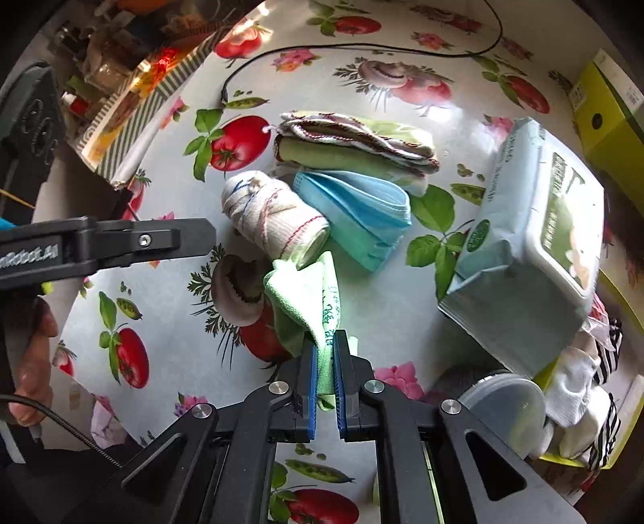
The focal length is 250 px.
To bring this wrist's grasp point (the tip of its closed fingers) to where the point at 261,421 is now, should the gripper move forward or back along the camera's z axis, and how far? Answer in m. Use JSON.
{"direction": "back", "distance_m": 0.068}

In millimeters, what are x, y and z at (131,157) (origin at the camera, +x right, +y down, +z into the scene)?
(-275, -168, 250)

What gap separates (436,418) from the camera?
6.4cm

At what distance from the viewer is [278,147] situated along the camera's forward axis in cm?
15.6

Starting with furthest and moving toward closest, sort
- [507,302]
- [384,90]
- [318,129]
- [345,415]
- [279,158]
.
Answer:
[384,90] > [279,158] > [318,129] > [507,302] > [345,415]

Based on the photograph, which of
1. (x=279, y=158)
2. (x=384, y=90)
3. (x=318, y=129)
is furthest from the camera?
(x=384, y=90)

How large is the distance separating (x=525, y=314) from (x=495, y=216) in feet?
0.196

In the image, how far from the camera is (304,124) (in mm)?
144

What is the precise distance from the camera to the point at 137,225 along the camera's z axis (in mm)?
86

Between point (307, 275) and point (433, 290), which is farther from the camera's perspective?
point (433, 290)

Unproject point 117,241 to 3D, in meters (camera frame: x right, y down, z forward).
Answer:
(-0.077, -0.012, 0.070)

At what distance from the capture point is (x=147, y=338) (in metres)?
0.197

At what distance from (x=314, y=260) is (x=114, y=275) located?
0.247 m

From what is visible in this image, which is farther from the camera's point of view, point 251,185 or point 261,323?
point 261,323

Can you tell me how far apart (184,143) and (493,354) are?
339 mm

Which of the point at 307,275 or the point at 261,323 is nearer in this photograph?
the point at 307,275

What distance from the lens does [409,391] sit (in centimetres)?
15.1

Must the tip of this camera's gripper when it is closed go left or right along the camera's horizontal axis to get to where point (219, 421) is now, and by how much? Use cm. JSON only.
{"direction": "left", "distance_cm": 3.4}

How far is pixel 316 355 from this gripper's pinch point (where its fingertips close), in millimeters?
30

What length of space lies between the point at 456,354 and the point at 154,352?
0.863 ft

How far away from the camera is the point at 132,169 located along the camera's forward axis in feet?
0.831

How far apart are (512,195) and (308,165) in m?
0.134

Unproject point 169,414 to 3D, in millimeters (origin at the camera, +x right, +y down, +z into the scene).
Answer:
(-152, 140, 183)

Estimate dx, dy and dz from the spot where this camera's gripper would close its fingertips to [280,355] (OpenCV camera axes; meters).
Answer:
(-0.031, 0.022, 0.042)

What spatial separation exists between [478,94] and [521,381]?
26.3cm

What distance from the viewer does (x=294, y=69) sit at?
0.679 ft

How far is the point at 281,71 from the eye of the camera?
8.24 inches
